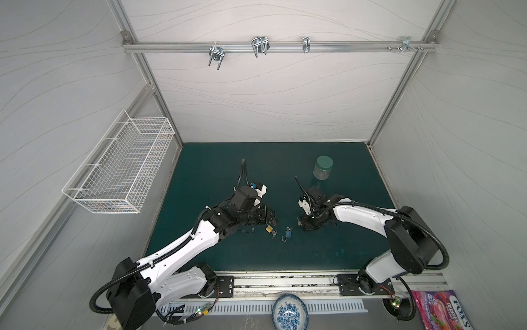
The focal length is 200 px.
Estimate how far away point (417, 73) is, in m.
0.913
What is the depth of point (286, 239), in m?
0.865
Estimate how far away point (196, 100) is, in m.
1.033
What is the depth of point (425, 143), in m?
0.861
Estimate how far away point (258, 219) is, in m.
0.674
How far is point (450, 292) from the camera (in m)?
0.731
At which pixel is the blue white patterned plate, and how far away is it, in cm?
(289, 311), 69.7 cm
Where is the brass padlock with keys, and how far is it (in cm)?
(268, 228), 89.0 cm
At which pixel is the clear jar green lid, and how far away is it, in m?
(324, 163), 1.011 m
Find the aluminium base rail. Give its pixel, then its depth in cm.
(251, 284), 76.9 cm
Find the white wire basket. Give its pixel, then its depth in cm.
(119, 173), 69.9 cm
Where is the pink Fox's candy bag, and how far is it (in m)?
(440, 309), 0.693 m
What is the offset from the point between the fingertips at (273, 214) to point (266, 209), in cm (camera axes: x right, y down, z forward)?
-2.5, -4.1, -9.3
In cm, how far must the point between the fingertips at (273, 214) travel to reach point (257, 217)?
11.7
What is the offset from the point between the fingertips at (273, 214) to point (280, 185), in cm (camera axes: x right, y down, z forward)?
2.5, -11.6, -1.9
